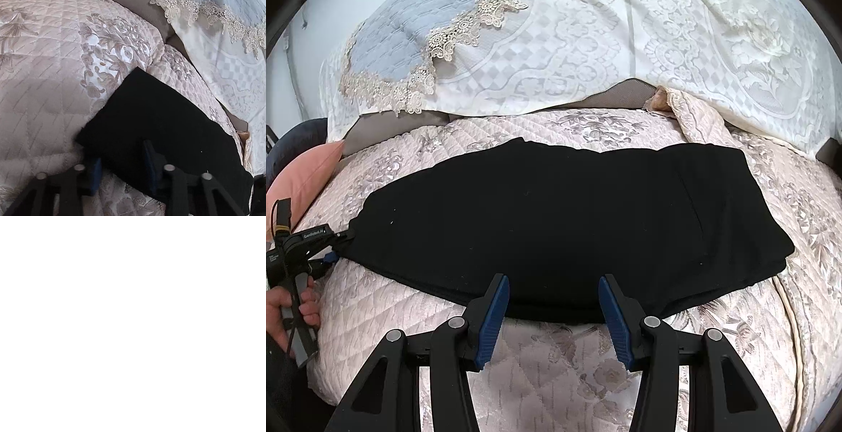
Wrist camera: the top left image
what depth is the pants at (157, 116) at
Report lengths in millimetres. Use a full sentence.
The pants at (157, 116) sits 148 millimetres from the camera.
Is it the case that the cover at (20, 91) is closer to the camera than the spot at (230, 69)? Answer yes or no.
yes
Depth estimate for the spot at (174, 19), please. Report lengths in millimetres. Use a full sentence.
The distance between the lens and the spot at (174, 19) is 325 millimetres.
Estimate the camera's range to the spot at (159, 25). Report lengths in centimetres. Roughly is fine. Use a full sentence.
The spot at (159, 25) sits 35 centimetres from the camera.
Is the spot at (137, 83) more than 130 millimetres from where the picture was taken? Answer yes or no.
yes
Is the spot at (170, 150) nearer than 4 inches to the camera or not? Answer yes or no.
no
